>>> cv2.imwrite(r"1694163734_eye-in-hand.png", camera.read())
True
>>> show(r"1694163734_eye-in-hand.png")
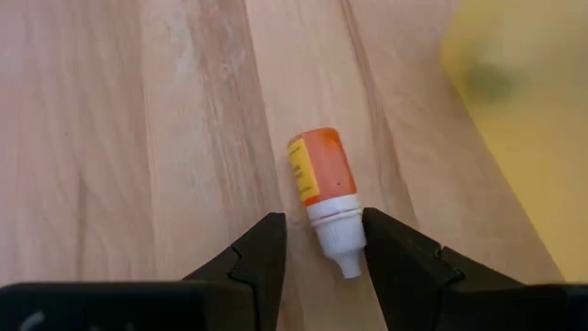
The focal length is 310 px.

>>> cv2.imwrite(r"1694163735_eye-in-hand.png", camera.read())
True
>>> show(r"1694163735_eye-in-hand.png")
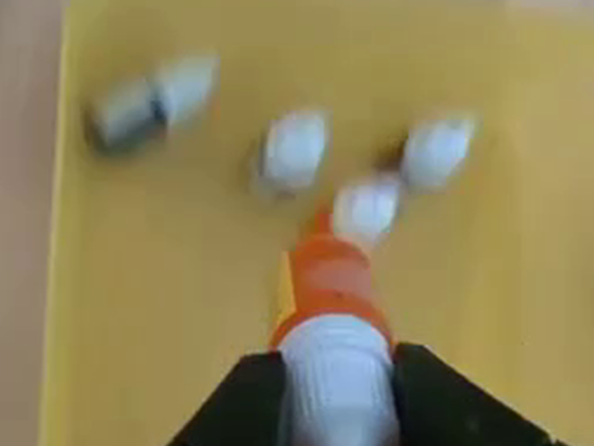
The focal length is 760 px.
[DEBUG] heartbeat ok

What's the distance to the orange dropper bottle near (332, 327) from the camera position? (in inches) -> 3.9 inches
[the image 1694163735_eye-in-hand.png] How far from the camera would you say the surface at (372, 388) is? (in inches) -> 3.6 inches
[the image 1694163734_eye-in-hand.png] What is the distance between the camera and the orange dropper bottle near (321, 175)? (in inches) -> 3.7 inches
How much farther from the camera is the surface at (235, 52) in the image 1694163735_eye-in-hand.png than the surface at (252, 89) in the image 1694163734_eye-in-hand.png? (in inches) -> 6.1 inches
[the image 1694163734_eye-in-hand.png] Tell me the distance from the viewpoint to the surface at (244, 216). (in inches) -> 4.1 inches
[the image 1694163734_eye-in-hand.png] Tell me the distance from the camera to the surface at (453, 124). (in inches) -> 4.6 inches
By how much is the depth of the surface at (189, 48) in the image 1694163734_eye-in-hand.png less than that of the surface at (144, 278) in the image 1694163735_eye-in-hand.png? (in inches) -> 4.9 inches
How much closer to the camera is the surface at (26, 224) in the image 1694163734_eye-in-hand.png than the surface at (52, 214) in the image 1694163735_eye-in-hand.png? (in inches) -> 5.6 inches
